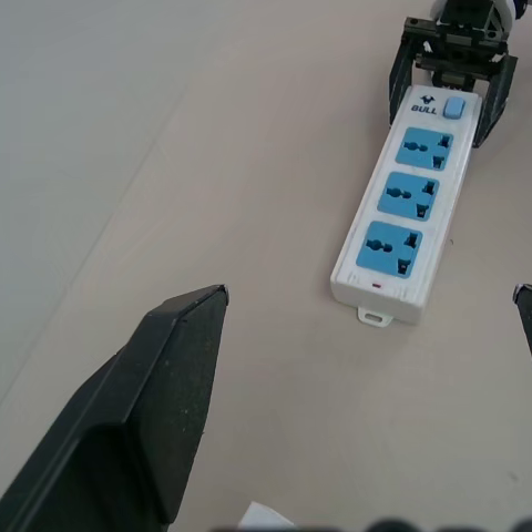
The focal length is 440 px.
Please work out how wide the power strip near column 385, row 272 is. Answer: Around 5.7 cm, I'd say.
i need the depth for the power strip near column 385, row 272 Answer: It's 25.2 cm away.
